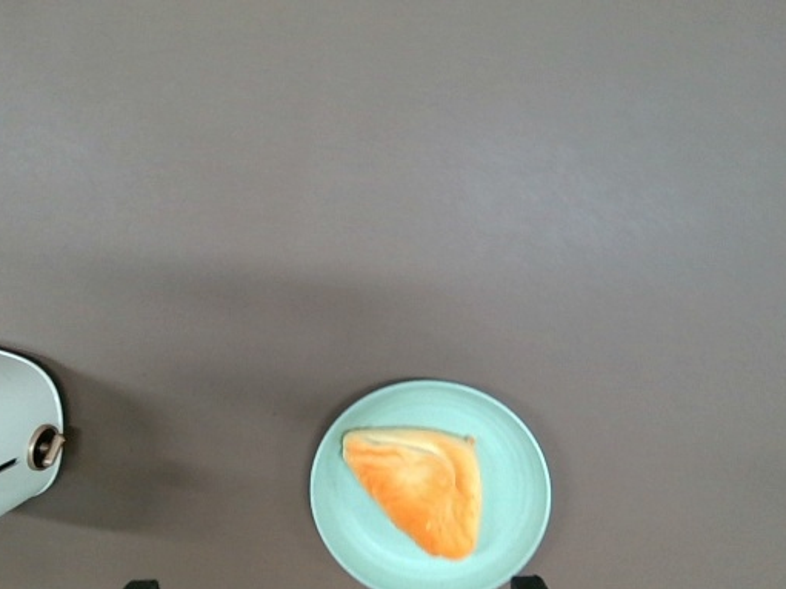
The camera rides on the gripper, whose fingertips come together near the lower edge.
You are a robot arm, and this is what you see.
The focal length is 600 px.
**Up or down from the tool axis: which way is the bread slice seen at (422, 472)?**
down

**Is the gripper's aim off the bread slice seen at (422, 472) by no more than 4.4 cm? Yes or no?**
no

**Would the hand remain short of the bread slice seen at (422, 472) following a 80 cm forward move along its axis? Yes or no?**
no

